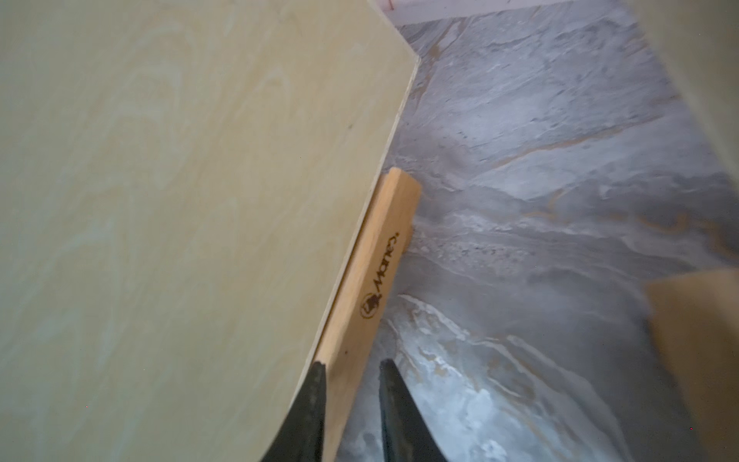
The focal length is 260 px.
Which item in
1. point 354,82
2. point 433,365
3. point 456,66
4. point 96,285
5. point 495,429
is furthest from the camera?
point 456,66

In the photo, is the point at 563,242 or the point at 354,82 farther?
the point at 563,242

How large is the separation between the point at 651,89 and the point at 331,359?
187mm

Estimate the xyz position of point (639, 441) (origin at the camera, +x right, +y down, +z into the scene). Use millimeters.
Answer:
(105, 73, 96)

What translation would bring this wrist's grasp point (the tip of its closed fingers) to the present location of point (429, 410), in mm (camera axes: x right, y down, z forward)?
(38, 38, 39)

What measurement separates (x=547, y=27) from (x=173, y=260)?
229 millimetres

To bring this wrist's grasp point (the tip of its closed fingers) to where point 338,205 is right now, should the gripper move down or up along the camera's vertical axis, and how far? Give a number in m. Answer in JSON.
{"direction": "up", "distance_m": 0.059}

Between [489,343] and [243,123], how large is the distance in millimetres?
139

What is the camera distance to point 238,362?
84mm

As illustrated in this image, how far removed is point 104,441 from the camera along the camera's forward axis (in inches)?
2.50

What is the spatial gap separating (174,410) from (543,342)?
0.471 feet

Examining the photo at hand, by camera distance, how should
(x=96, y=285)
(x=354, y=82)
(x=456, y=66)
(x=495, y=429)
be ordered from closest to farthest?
(x=96, y=285) < (x=354, y=82) < (x=495, y=429) < (x=456, y=66)

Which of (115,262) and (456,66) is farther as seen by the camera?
(456,66)

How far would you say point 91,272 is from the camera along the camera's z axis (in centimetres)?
5.9

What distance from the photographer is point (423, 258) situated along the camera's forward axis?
6.29 inches

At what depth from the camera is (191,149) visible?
0.219ft

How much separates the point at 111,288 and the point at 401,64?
0.402 feet

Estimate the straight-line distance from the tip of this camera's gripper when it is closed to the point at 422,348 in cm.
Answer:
6.3

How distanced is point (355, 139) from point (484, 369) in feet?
0.39

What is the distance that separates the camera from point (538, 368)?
116 millimetres

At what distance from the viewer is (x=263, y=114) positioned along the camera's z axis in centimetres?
7.7

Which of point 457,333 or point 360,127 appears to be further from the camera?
point 457,333

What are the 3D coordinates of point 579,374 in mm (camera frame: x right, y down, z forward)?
(95, 58, 109)

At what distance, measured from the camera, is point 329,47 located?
0.290 feet

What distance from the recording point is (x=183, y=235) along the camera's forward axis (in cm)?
7.2

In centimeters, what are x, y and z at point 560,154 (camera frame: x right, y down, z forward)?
(10.9, -3.6, 13.7)

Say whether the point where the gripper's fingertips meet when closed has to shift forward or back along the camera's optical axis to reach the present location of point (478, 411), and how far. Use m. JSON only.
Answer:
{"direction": "forward", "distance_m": 0.028}
